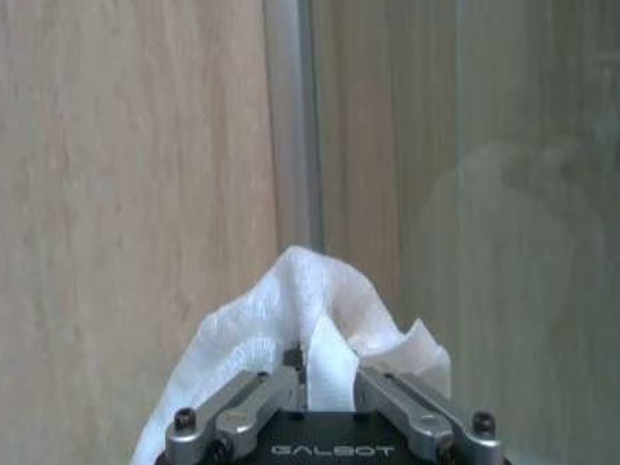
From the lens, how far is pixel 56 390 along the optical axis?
26.6 cm

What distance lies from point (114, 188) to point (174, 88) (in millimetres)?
78

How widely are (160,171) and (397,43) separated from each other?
0.752ft

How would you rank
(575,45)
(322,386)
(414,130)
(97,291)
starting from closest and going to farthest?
1. (322,386)
2. (97,291)
3. (575,45)
4. (414,130)

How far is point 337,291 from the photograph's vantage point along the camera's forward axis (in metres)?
0.195

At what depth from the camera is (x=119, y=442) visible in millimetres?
303

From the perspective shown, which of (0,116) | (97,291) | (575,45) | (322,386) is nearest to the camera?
(322,386)

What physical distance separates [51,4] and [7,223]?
100 mm

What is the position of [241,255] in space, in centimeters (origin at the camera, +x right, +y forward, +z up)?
(-6.3, 40.6, -1.5)

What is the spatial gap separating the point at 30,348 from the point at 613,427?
0.415 metres

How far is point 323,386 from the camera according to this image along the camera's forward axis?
0.534ft

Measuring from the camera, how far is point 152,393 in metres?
0.326

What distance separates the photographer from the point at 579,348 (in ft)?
1.198

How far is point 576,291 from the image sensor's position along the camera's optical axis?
36.1cm

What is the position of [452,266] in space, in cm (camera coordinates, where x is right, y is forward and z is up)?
(12.7, 40.9, -2.3)

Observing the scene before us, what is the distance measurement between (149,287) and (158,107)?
0.324 ft

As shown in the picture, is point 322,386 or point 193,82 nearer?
point 322,386

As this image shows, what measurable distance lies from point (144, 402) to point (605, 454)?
357mm

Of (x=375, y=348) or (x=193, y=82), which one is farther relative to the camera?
(x=193, y=82)

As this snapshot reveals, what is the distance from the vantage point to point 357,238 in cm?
45.3

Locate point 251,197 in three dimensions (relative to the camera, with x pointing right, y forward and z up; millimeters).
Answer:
(-56, 416, 24)

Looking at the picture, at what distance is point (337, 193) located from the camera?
1.501 feet
